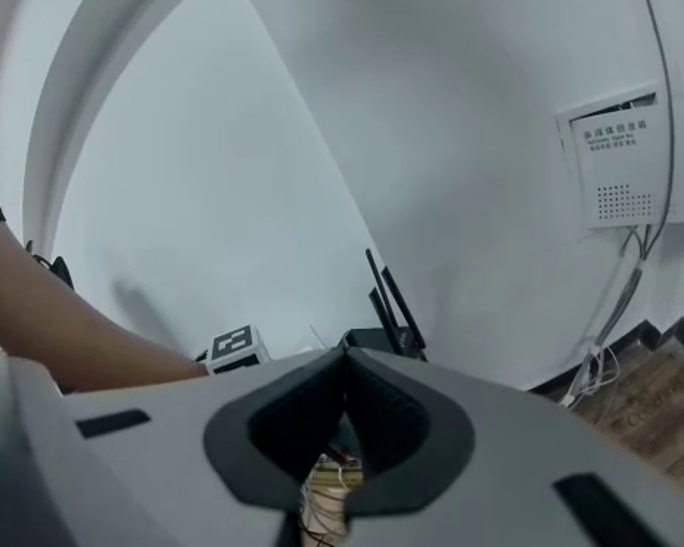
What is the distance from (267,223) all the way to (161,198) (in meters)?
0.345

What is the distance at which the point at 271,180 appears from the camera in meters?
0.421

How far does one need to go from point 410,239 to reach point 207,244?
19.89 inches

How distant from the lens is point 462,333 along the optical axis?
0.402 metres

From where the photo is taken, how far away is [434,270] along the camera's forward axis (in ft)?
1.133

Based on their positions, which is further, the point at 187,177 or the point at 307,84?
the point at 187,177

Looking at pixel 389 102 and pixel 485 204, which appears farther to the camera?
pixel 485 204

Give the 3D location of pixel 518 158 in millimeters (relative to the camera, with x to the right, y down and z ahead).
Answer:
(256, -157, 242)

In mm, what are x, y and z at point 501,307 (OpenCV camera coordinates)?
(295, 71, 364)

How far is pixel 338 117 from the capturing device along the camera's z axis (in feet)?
0.835

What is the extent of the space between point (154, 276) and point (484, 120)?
3.215 feet

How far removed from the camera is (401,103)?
9.23 inches

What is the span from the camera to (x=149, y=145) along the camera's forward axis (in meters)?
0.419

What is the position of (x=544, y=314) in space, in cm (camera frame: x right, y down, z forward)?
(40.8, 9.8, 36.1)

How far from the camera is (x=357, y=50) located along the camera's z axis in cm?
20.5

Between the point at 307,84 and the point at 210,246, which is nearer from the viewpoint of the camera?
the point at 307,84

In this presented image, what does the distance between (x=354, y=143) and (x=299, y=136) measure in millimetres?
158

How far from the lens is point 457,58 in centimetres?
18.9

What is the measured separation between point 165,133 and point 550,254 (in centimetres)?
86.8

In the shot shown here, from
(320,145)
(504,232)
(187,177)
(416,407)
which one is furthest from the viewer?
(187,177)

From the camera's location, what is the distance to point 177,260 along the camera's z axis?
0.586 metres

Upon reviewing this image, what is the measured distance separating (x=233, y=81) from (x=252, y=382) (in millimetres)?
524

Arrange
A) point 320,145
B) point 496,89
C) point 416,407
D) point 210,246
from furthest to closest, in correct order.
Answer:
point 210,246 → point 320,145 → point 496,89 → point 416,407
